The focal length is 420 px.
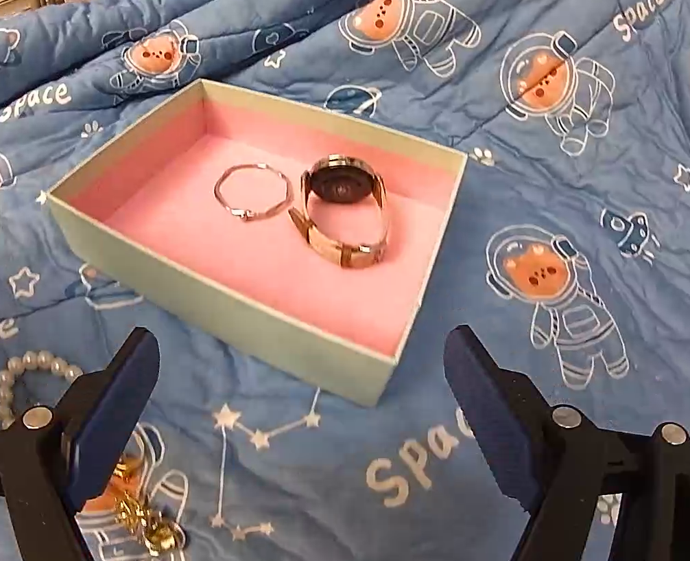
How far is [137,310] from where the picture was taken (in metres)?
0.205

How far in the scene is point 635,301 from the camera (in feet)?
0.773

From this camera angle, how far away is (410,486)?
169 millimetres

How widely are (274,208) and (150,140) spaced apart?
0.319 ft

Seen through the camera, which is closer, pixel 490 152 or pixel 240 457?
pixel 240 457

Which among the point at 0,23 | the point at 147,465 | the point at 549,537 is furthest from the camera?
the point at 0,23

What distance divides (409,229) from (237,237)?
106 millimetres

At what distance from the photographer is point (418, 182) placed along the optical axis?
0.266 m

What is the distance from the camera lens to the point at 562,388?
0.652 feet

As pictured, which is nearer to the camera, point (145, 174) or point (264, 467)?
point (264, 467)

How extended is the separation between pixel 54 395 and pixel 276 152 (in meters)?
0.220

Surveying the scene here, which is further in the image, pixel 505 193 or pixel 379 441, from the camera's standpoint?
pixel 505 193

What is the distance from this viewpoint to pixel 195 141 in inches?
11.69

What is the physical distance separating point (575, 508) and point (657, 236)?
12.39 inches

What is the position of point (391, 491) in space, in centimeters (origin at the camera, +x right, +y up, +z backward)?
(2.2, -9.2, -16.7)

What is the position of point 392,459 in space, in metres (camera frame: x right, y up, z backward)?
(0.022, -0.080, -0.176)

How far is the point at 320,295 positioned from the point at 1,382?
18.0 centimetres

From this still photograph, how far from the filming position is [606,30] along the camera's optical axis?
248 millimetres

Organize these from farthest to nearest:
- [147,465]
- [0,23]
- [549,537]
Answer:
[0,23]
[147,465]
[549,537]

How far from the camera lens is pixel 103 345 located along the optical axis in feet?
0.624

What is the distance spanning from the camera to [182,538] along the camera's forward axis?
0.143 m

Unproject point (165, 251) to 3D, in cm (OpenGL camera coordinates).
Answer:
(-10.4, 1.5, -23.1)

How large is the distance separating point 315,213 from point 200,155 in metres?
0.103
